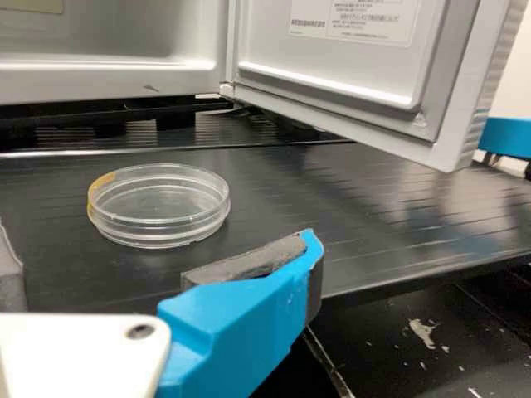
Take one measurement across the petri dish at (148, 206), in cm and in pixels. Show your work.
Actual size ≈ 9.1 cm
Opposite edges: (87, 206), (230, 206)
Size in the image = 230 - 87 = 143 px
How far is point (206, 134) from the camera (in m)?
0.473
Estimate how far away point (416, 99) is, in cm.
28.7
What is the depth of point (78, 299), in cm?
18.5
